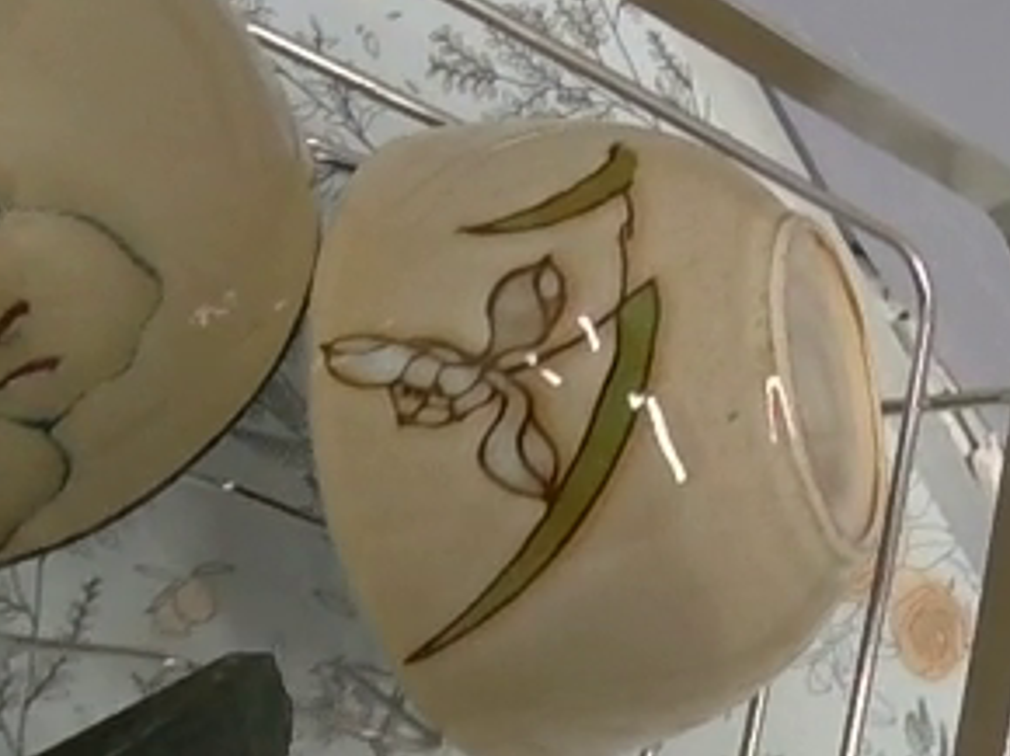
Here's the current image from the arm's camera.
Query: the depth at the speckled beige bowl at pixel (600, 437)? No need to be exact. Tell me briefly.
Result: It's about 195 millimeters away.
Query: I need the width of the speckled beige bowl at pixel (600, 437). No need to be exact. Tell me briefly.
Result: About 90 millimeters.
